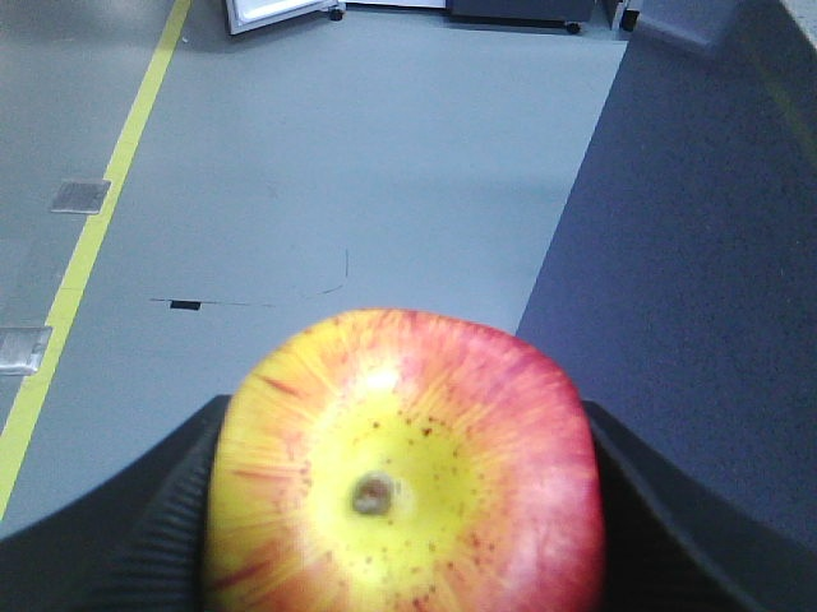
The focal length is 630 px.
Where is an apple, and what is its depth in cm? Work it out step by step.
Pixel: (404, 468)
Endpoints: (216, 460), (594, 460)
Apparent span = 594 - 216 = 378 px
True span ≈ 5.8 cm
Depth = focal length · true span / apparent span = 630 · 5.8 / 378 = 9.7 cm
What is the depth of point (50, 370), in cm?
127.9
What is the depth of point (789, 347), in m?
0.495
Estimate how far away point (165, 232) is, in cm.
152.0
